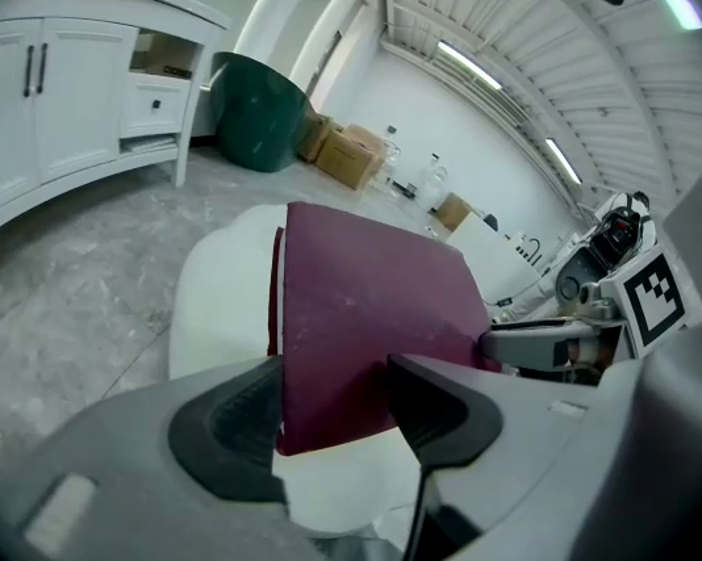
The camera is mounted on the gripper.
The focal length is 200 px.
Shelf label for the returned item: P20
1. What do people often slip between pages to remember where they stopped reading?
A bookmark
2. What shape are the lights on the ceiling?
Long, thin strips
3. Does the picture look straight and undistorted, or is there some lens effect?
The view looks tilted and curved, as if taken through a wide-angle lens.
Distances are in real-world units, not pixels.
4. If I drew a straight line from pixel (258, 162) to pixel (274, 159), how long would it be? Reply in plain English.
The distance is about 0.11m.
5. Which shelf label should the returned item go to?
The returned item should go to shelf P20.
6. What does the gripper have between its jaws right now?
It is holding a dark maroon item that looks like a hardcover book.
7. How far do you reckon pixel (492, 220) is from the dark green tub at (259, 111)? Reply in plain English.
I'd say 4.14m.
